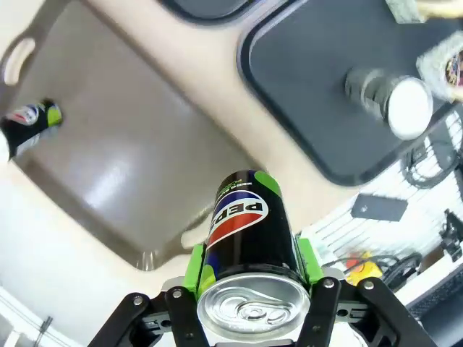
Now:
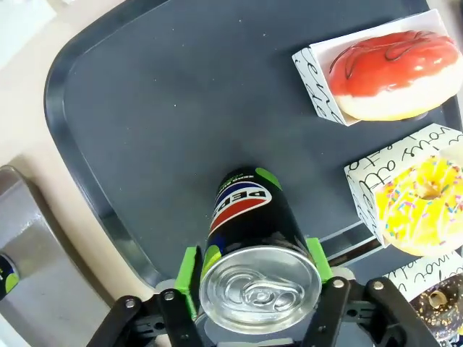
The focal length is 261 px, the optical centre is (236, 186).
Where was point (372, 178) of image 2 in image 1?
out of view
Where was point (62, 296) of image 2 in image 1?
[107, 103]
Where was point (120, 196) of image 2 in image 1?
out of view
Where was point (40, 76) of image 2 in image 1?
out of view
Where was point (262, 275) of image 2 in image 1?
moved
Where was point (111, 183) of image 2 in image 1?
out of view
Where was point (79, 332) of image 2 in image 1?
[130, 154]
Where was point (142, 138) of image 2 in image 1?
out of view
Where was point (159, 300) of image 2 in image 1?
on the gripper
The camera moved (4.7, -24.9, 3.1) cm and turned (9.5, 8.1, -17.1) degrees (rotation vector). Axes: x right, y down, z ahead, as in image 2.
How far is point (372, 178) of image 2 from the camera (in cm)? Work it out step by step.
Match in image 1: out of view, so can't triangulate
Estimated depth ≈ 16.7 cm
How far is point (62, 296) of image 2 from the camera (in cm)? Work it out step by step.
Match in image 1: (107, 103)
Lens distortion: too large to triangulate
Estimated depth ≈ 26.1 cm
